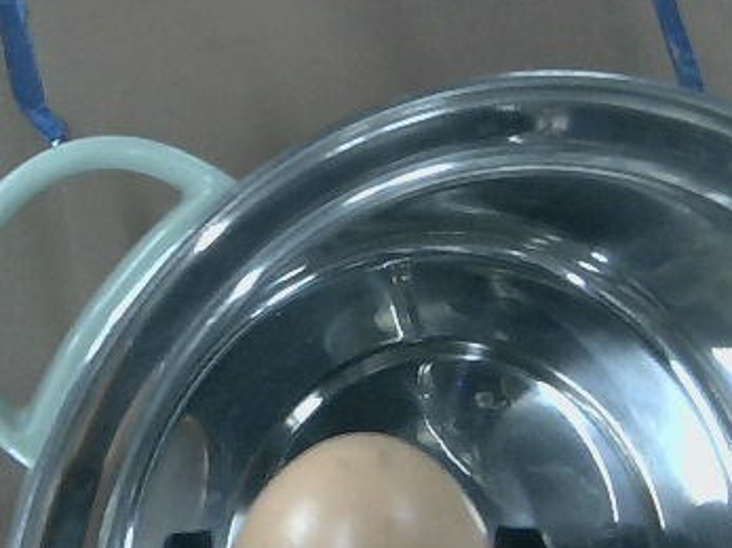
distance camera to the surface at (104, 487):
0.193 metres
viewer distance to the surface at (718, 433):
0.279 metres
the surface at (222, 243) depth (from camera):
0.198 metres
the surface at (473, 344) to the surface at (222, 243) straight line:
0.105 metres
